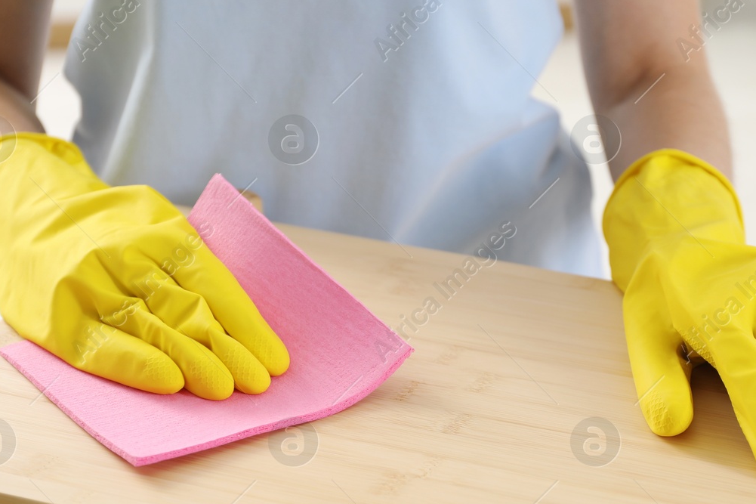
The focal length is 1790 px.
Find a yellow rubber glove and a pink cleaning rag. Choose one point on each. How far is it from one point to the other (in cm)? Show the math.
Yellow rubber glove: at (103, 271), depth ≈ 100.4 cm
Pink cleaning rag: at (283, 301), depth ≈ 101.6 cm
Offset in the image plane ≈ 10.1 cm
Depth offset = 101.6 - 100.4 = 1.2 cm
Distance = √(offset in the image plane² + depth offset²) = √(10.1² + 1.2²) = 10.2 cm
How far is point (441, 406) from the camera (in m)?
0.956
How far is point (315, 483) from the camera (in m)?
0.890
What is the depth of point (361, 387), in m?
0.956
